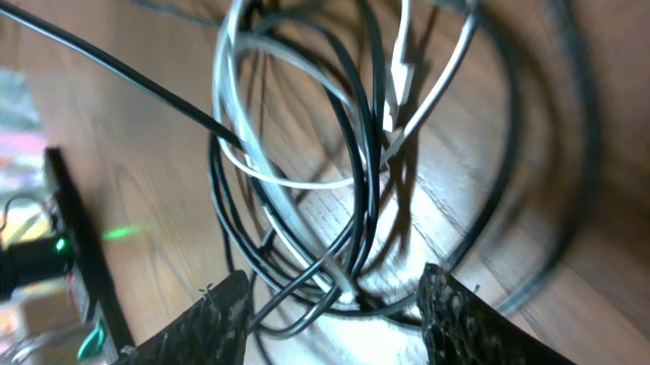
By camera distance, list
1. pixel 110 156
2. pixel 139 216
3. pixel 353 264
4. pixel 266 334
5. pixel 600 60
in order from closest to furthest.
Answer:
1. pixel 600 60
2. pixel 353 264
3. pixel 266 334
4. pixel 139 216
5. pixel 110 156

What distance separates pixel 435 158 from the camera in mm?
129

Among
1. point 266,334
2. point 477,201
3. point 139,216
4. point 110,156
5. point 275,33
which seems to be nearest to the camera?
point 477,201

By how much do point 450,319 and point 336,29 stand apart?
131 millimetres

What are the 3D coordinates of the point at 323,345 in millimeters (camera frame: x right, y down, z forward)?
(1, 92, 183)

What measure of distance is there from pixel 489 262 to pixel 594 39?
7.7 centimetres

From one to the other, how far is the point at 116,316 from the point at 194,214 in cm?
26.8

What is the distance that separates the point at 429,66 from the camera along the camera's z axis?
127 millimetres

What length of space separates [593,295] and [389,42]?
11.5 centimetres

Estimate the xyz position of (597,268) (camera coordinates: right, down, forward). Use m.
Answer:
(0.084, 0.027, 0.099)

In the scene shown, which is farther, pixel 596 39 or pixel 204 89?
pixel 204 89

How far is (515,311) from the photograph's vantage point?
0.381 ft

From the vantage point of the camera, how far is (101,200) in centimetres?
43.2

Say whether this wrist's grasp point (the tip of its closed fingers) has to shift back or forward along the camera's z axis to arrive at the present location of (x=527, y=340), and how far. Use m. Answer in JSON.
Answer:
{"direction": "back", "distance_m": 0.037}

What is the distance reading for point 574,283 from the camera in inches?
4.08

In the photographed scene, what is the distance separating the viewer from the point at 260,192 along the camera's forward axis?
195 millimetres

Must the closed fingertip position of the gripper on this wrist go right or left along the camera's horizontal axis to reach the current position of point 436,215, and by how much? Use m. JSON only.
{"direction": "right", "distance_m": 0.046}

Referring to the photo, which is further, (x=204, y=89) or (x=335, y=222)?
(x=204, y=89)

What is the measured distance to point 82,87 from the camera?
432 mm

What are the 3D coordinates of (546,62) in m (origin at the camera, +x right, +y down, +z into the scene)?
(0.070, -0.037, 0.102)

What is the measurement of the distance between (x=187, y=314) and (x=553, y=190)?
0.111 metres

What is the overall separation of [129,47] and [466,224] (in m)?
0.340

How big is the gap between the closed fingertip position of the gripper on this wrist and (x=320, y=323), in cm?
9.9

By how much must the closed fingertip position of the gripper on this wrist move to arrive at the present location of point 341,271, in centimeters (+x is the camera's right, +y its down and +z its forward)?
(0.9, 0.7, 5.9)

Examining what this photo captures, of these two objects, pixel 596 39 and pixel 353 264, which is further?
pixel 353 264

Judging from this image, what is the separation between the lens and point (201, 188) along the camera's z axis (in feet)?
0.832

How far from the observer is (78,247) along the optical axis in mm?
450
